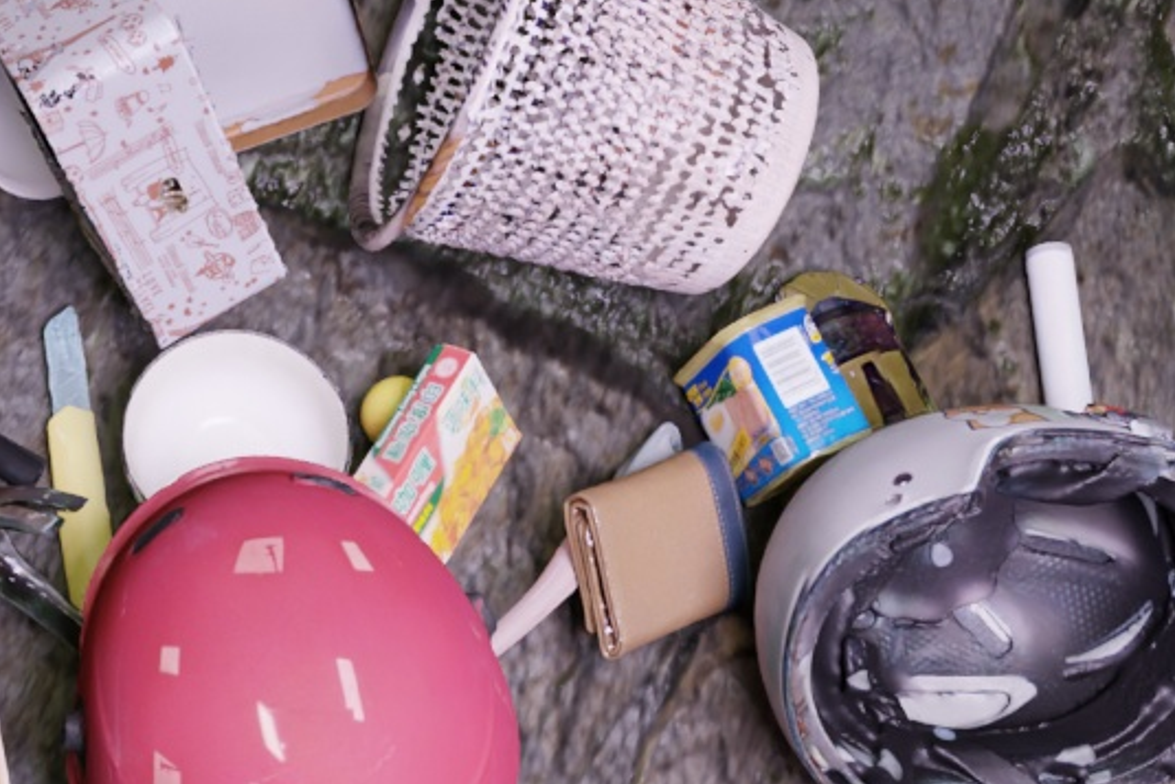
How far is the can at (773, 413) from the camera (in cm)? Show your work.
Opposite edges: (730, 323), (811, 465)
Physical size ≈ 8.8 cm
Size in the image = √((811 - 730)² + (465 - 323)²) = 163 px
Focal length ≈ 2020 px
Depth = focal length · physical size / size in the image = 2020 · 8.8 / 163 = 109.1 cm
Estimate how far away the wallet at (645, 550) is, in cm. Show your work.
Opposite edges: (575, 580), (745, 514)
Physical size ≈ 9.4 cm
Size in the image = √((745 - 575)² + (580 - 514)²) = 182 px
Depth = focal length · physical size / size in the image = 2020 · 9.4 / 182 = 104.3 cm
